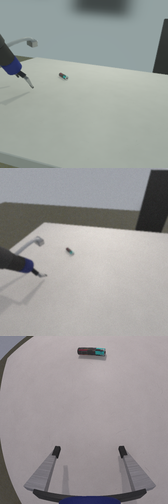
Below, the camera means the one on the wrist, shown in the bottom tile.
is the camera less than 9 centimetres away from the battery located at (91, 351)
no
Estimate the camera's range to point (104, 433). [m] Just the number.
0.169
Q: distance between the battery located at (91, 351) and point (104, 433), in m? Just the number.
0.193
